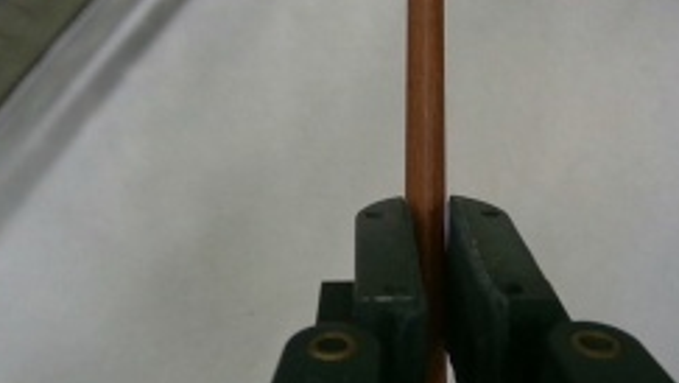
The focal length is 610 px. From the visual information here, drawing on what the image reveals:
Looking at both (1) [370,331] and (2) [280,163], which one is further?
(2) [280,163]

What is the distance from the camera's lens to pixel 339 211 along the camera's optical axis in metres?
0.177

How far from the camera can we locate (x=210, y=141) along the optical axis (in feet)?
0.599

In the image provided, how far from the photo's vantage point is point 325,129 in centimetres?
18.3

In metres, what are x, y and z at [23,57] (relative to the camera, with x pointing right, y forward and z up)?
(-0.090, 0.180, 0.038)

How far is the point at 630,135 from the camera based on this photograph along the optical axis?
181 mm

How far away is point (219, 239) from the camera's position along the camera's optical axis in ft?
0.575

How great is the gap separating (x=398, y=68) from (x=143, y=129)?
7.9 cm

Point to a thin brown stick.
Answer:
(423, 40)

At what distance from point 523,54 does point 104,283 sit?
0.467 ft

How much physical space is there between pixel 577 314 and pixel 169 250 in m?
0.117

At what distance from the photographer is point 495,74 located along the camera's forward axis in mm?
187

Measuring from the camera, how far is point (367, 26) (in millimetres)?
192

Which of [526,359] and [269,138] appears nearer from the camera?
[526,359]

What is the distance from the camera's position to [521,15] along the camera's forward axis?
192 mm

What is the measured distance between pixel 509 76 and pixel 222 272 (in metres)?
0.105

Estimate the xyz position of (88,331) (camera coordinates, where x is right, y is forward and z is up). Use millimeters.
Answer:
(-68, 169, -38)

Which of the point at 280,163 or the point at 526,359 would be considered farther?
the point at 280,163
